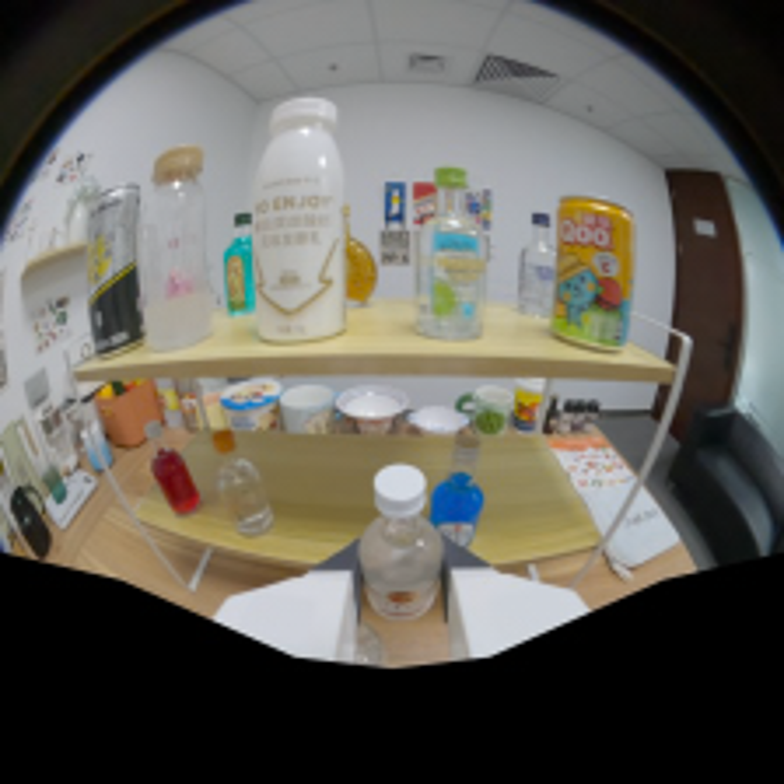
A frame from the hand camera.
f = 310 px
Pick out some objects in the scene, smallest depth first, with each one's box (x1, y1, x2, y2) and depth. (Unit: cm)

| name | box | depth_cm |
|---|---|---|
| yellow drink can | [550, 196, 634, 350] | 12.4 |
| glass bottle with tan lid | [252, 98, 346, 343] | 13.2 |
| clear bottle with green cap | [416, 168, 486, 340] | 13.8 |
| clear bottle with orange cap | [140, 147, 214, 350] | 14.6 |
| blue bottle | [430, 430, 483, 546] | 20.3 |
| clear bottle with orange cap | [214, 430, 273, 536] | 20.8 |
| red bottle | [144, 420, 200, 514] | 21.6 |
| blue bottle | [224, 214, 256, 315] | 23.8 |
| glass bottle with tan lid | [343, 206, 378, 304] | 24.6 |
| white cup | [280, 385, 336, 434] | 59.5 |
| white cup | [458, 385, 514, 434] | 62.9 |
| white bowl | [336, 385, 410, 434] | 66.7 |
| white bowl | [410, 406, 469, 434] | 68.0 |

